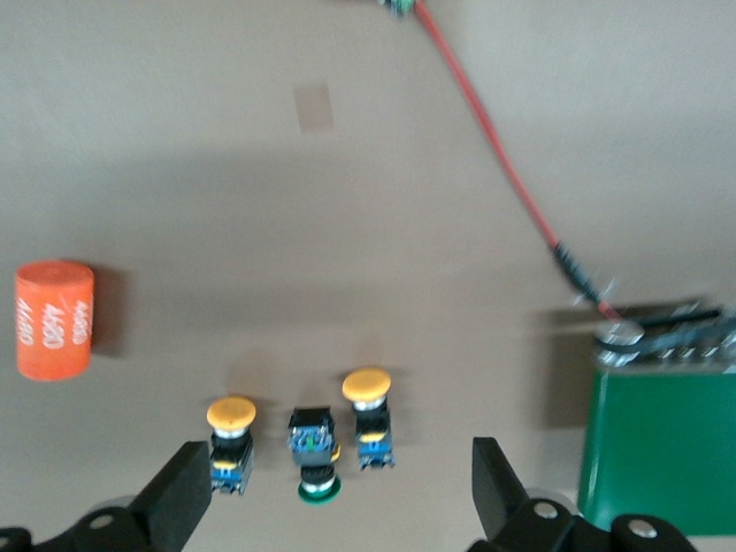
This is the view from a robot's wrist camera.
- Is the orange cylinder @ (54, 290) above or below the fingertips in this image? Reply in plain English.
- In the image, the orange cylinder @ (54, 290) is above the fingertips.
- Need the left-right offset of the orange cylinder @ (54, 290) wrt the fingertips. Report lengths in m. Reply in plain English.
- Relative to the jaws, the side-to-side position of the orange cylinder @ (54, 290) is 0.212 m to the left.
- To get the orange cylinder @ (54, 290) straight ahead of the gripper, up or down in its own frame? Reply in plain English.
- In the tool frame, pointing straight at the orange cylinder @ (54, 290) requires the gripper to move up.
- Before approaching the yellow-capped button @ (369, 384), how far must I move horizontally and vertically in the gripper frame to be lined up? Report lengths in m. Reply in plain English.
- The alignment correction needed for the yellow-capped button @ (369, 384) in the gripper frame is 0.008 m to the right and 0.036 m down.
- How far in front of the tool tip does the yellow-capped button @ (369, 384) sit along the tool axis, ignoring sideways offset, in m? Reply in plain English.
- Depth-wise, along the approach, the yellow-capped button @ (369, 384) lies in front of the fingers by 0.187 m.
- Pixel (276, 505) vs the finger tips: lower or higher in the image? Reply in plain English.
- Pixel (276, 505) is lower in the image.
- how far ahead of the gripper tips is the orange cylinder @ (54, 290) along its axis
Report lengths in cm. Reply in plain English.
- Along where the gripper points, the separation between its tips and the orange cylinder @ (54, 290) is 14.9 cm.
